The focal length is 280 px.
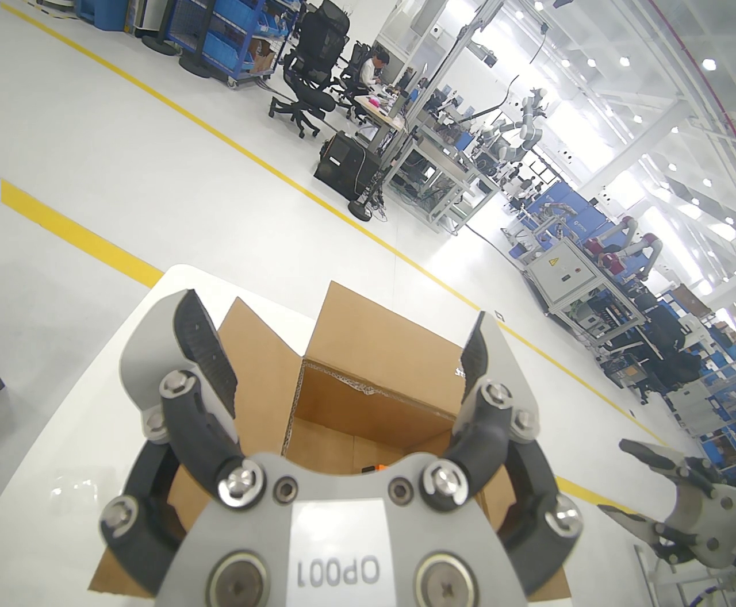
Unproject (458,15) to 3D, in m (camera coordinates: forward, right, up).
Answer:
(4.406, 1.884, 4.959)

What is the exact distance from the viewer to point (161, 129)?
1.87 meters

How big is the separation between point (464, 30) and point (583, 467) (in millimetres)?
4840

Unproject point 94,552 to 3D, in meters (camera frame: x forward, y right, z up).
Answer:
(0.259, -0.276, -0.272)

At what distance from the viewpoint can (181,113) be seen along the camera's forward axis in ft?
7.04

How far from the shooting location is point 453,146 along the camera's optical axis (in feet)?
11.74

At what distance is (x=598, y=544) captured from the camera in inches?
67.06

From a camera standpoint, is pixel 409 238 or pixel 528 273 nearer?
pixel 409 238

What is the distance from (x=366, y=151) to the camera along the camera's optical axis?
98.45 inches

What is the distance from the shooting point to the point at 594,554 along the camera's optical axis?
5.344 feet

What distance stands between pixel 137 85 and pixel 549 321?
555.9 cm

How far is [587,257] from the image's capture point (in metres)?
3.85

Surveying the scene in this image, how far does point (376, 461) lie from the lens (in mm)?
494

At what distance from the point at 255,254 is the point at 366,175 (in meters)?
1.53

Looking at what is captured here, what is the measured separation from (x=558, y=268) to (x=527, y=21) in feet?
15.70

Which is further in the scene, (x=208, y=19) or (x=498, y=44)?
(x=498, y=44)

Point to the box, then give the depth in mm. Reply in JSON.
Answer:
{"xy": [374, 357], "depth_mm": 392}

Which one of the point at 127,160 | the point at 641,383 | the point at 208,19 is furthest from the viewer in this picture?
the point at 641,383
